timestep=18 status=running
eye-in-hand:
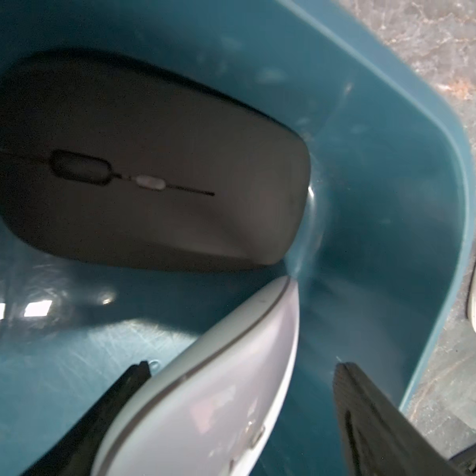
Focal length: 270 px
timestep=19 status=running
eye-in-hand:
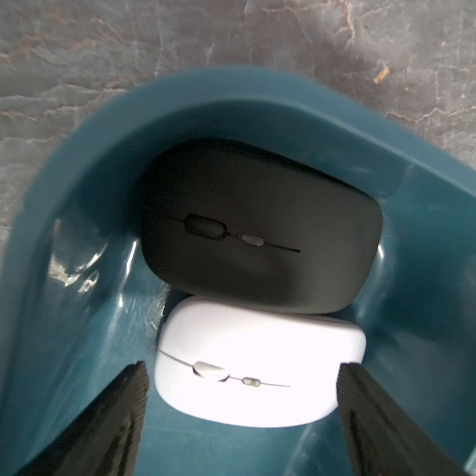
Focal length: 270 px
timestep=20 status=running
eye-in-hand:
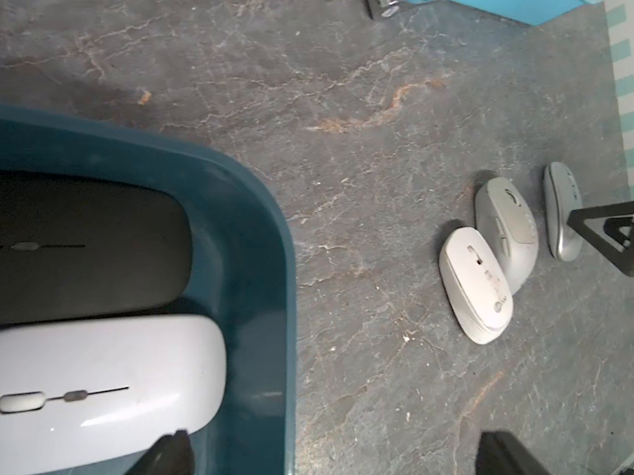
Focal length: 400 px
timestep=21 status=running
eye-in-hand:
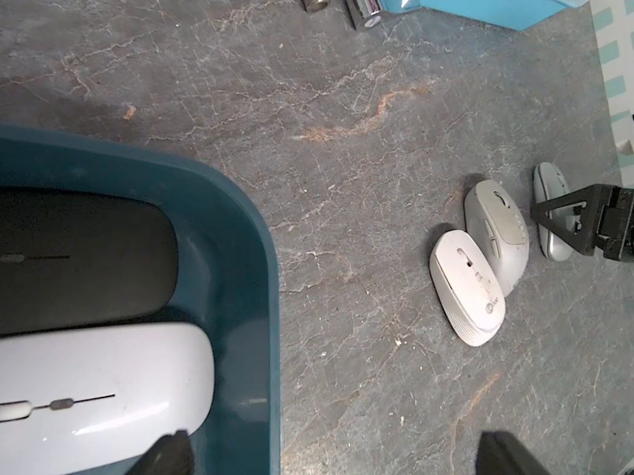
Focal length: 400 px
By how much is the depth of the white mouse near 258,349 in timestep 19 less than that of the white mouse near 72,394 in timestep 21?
0.056 meters
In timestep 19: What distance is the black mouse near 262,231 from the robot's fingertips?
around 0.052 meters
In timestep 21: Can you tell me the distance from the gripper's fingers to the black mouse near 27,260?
around 0.157 meters
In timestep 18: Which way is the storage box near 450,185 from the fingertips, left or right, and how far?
right 0.066 meters
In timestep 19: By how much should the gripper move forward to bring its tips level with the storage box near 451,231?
around 0.030 meters
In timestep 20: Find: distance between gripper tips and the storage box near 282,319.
around 0.097 meters
